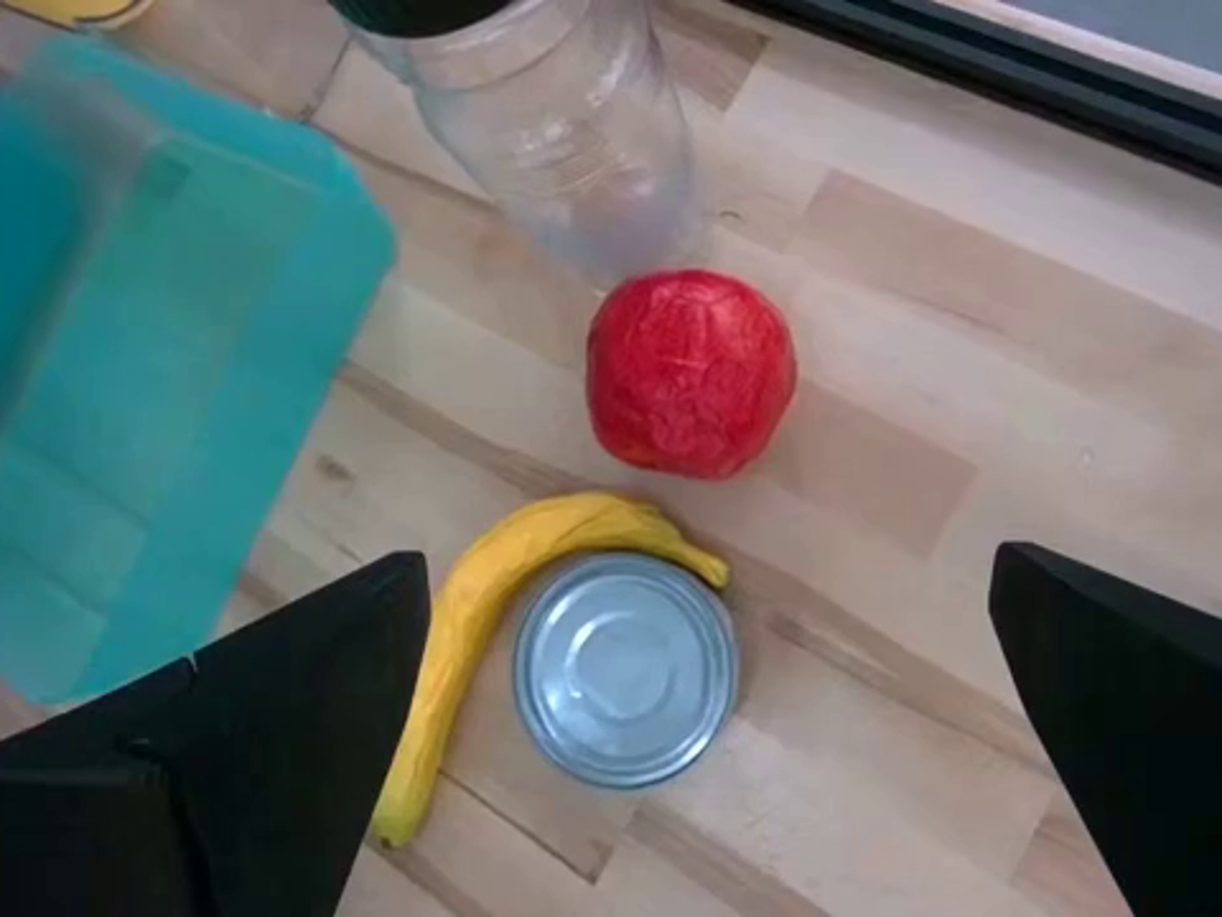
1. When shrinking the frame from the right edge only, which survives the crop longest, the banana at <479, 635> or the red fruit at <691, 375>? Format: JSON
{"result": "the banana"}
2. Treating the image as a 2D array with row 0 at the bottom, is the banana at <479, 635> in a higher-numbered row than the red fruit at <691, 375>? Format: JSON
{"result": "no"}
3. If a robot told to pick up whichever of the red fruit at <691, 375> or the banana at <479, 635> is on the left grabbed the wrong one, which did it grab? Format: JSON
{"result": "the red fruit"}
